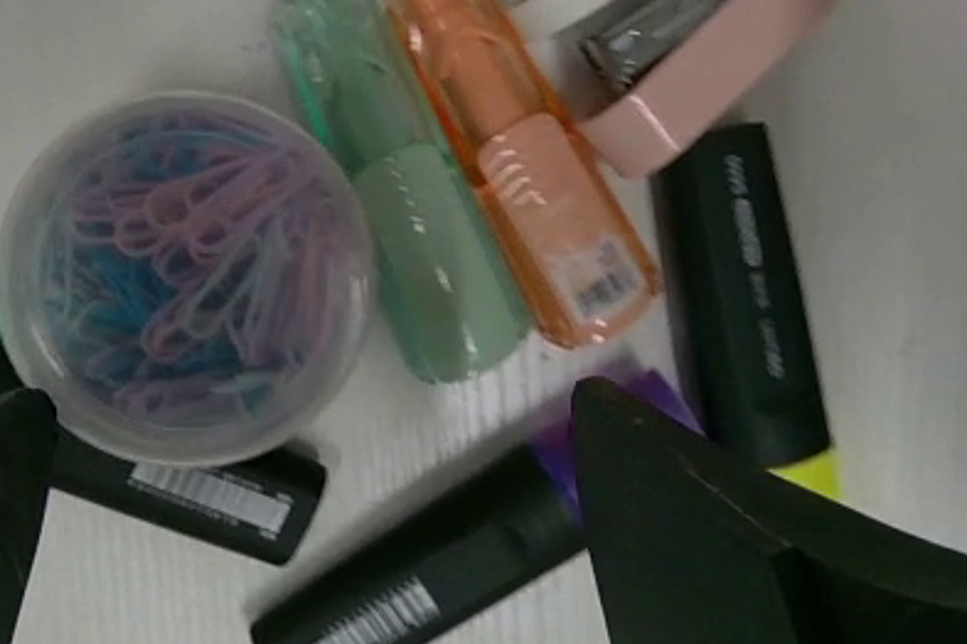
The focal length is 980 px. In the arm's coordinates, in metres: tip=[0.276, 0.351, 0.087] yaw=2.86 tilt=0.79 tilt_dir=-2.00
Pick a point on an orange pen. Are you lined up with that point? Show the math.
Orange pen: pixel (581, 266)
Where the gripper would land if lowered straight down: (302, 389)
Error right in the picture: about 0.060 m
Error up in the picture: about 0.016 m
Picture right, in the arm's axes = (cos(yaw), sin(yaw)) = (cos(2.86), sin(2.86)) = (-0.961, 0.278)
Picture up, in the arm's axes = (-sin(yaw), cos(yaw)) = (-0.278, -0.961)
Move = error right * picture right + error up * picture up = 0.060 * (-0.961, 0.278) + 0.016 * (-0.278, -0.961) = (-0.062, 0.001) m
New position = tip + move = (0.276, 0.351) + (-0.062, 0.001) = (0.214, 0.352) m
Distance to move = sqrt((-0.062)^2 + 0.001^2) = 0.062 m
Lined up (within 0.02 m)? 0.062 >= 0.02, so no
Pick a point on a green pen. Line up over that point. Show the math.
Green pen: pixel (446, 286)
Where the gripper would land if lowered straight down: (302, 389)
Error right in the picture: about 0.033 m
Error up in the picture: about 0.014 m
Picture right, in the arm's axes = (cos(yaw), sin(yaw)) = (cos(2.86), sin(2.86)) = (-0.961, 0.278)
Picture up, in the arm's axes = (-sin(yaw), cos(yaw)) = (-0.278, -0.961)
Move = error right * picture right + error up * picture up = 0.033 * (-0.961, 0.278) + 0.014 * (-0.278, -0.961) = (-0.036, -0.004) m
New position = tip + move = (0.276, 0.351) + (-0.036, -0.004) = (0.240, 0.347) m
Distance to move = sqrt((-0.036)^2 + (-0.004)^2) = 0.036 m
Already lined up (within 0.02 m)? 0.036 >= 0.02, so no
